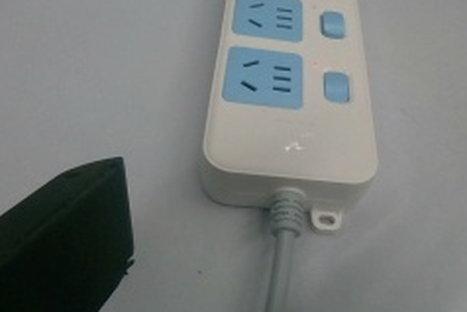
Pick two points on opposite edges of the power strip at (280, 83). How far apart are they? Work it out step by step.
Actual size ≈ 7.1 cm
Edge pixels: (214, 73), (367, 97)
Size in pixels = √((367 - 214)² + (97 - 73)²) = 155 px
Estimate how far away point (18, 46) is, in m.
0.22
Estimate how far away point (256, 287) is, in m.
0.17
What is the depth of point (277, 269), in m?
0.17
